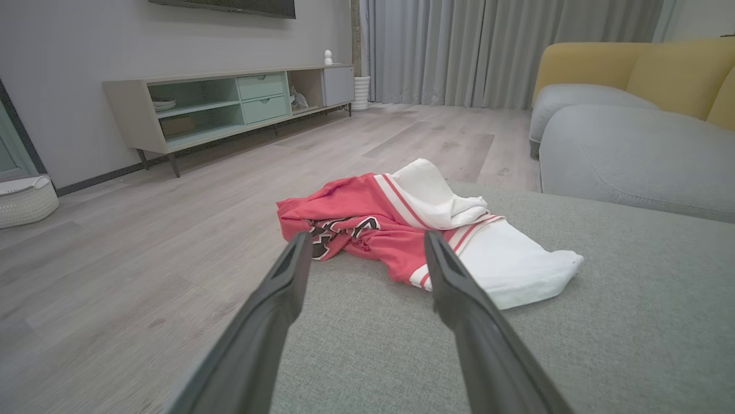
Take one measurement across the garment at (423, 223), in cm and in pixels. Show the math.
Actual size: about 26.9 cm
Edges: (314, 193), (578, 267)
Apparent size = sqrt((578 - 314)^2 + (267 - 193)^2) = 274 px
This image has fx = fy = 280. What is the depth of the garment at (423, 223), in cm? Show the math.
Depth = focal length * actual size / apparent size = 280 * 26.9 / 274 = 27.5 cm
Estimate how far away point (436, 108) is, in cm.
334.2
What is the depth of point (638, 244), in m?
0.29
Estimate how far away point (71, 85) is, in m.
1.30
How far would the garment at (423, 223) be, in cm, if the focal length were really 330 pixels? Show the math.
Depth = focal length * actual size / apparent size = 330 * 26.9 / 274 = 32.4 cm
